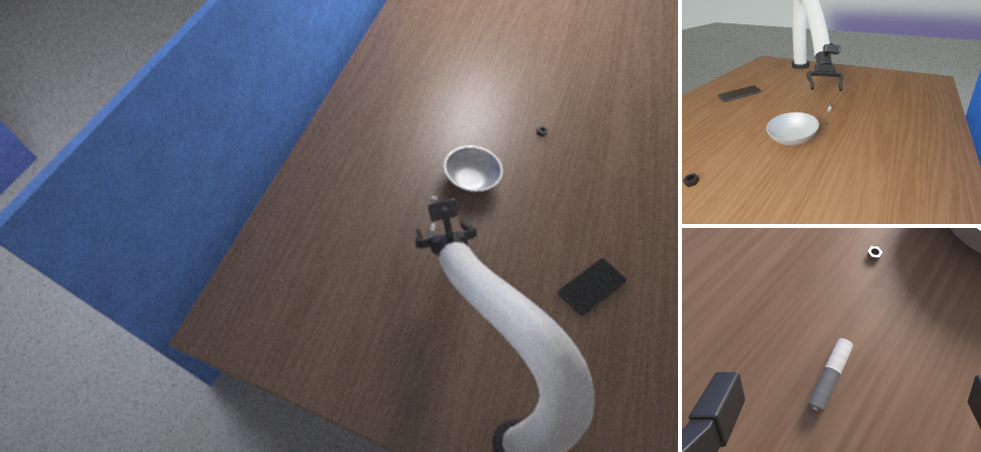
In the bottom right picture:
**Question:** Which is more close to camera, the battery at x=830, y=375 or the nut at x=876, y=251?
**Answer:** the battery

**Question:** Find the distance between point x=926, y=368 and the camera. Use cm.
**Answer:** ~18.8 centimetres

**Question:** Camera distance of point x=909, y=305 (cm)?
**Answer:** ~20.6 centimetres

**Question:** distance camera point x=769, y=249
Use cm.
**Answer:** ~21.2 centimetres

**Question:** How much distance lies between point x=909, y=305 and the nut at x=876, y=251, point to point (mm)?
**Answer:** ~50 millimetres

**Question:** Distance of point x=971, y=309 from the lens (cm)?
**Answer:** ~21.0 centimetres

